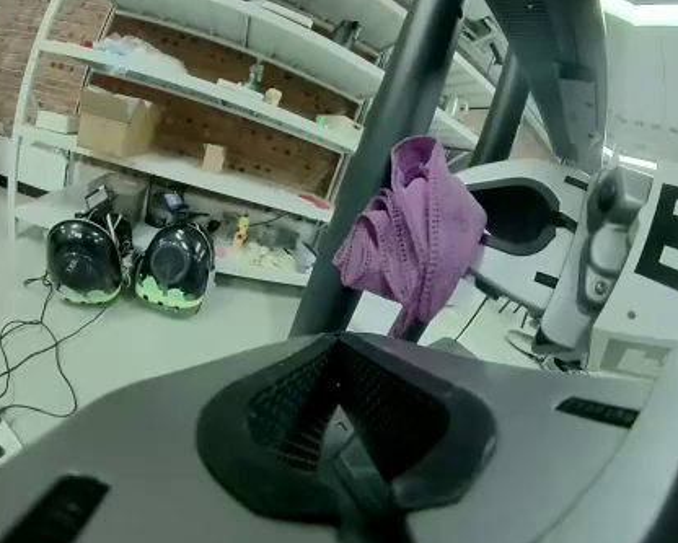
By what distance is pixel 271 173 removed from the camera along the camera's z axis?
1.709m

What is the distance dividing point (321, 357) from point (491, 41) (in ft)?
9.366

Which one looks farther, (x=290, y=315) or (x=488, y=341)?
(x=488, y=341)

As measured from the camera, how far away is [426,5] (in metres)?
0.116

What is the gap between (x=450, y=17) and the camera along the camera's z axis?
0.118 meters

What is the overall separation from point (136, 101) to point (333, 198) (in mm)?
1487

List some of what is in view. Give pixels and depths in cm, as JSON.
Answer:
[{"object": "cloth", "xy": [413, 233], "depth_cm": 11.5}]

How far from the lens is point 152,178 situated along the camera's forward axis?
1.206 meters

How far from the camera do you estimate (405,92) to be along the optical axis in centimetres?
14.5

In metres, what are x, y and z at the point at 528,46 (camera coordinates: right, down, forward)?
(0.163, -0.174, 0.119)

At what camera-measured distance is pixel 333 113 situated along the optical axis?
1.627m

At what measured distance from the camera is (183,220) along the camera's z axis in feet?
3.174

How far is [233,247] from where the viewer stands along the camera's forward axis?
1.430 metres

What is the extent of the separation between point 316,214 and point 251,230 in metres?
0.560

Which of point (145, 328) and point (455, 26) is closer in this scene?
point (455, 26)

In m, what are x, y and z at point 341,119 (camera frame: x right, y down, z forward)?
(0.019, -0.916, 1.310)

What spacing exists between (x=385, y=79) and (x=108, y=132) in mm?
1147
